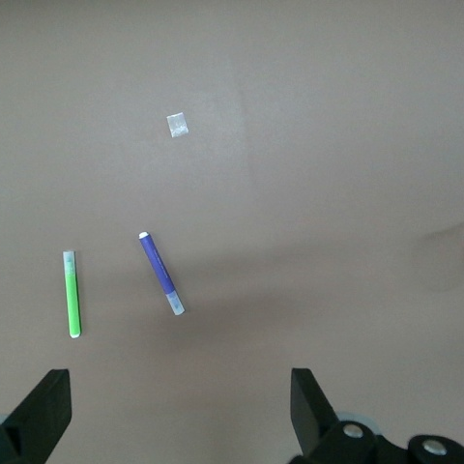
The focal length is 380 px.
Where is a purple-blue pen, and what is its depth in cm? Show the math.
Position in the image: (147, 242)
Edge pixels: (142, 232), (180, 313)
Size in the image = √((180 - 142)² + (313 - 232)²) = 89 px
True size ≈ 13.4 cm
Distance from the camera = focal length × true size / size in the image = 380 × 13.4 / 89 = 57.2 cm
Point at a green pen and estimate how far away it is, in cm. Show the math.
Position in the image: (68, 255)
Edge pixels: (68, 250), (75, 337)
Size in the image = √((75 - 68)² + (337 - 250)²) = 87 px
True size ≈ 13.3 cm
Distance from the camera = focal length × true size / size in the image = 380 × 13.3 / 87 = 58.1 cm
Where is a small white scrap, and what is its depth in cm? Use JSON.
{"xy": [177, 123], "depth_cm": 52.9}
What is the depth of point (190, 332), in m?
0.57
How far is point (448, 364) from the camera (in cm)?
56.9
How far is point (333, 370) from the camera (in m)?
0.57
